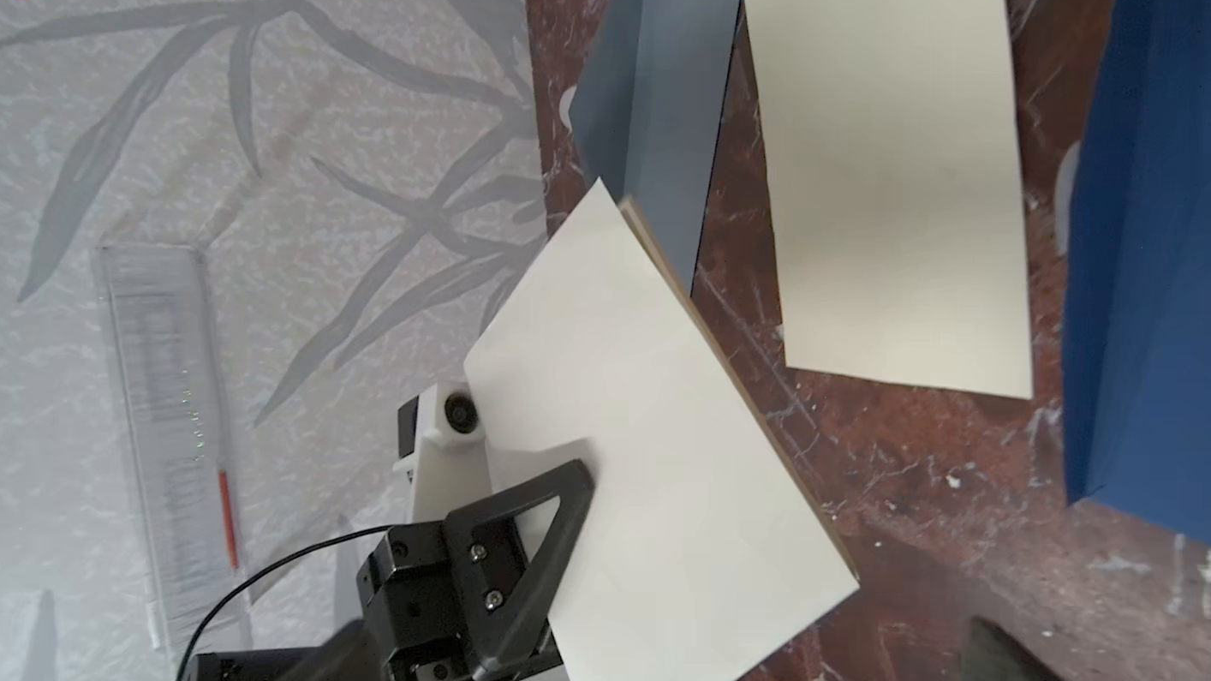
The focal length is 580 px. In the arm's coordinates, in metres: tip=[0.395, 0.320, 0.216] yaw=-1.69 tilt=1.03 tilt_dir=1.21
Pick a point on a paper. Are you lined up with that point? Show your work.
Paper: at (874, 20)
Spot straight below the gripper: (1174, 389)
Gap right in the picture ≈ -0.137 m
Gap up in the picture ≈ 0.131 m
Picture right, in the arm's axes = (cos(yaw), sin(yaw)) = (cos(-1.69), sin(-1.69)) = (-0.119, -0.993)
Picture up, in the arm's axes = (-sin(yaw), cos(yaw)) = (0.993, -0.119)
Move = gap right × picture right + gap up × picture up = -0.137 × (-0.119, -0.993) + 0.131 × (0.993, -0.119) = (0.146, 0.120) m
Goal = tip + move = (0.395, 0.320) + (0.146, 0.120) = (0.541, 0.440) m
Distance to move = √(0.146² + 0.120²) = 0.189 m
Lined up (within 0.02 m)? 0.189 ≥ 0.02, so no
